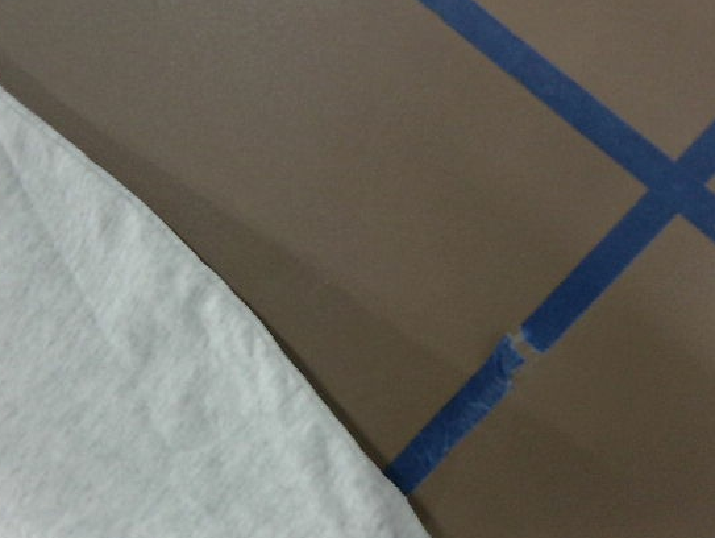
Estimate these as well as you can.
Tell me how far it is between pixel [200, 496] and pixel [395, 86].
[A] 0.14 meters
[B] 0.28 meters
A
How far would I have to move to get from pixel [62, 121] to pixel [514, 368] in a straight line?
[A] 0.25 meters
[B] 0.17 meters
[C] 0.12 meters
B
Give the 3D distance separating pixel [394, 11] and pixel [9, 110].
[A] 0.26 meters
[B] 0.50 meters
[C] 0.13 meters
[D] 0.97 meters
C
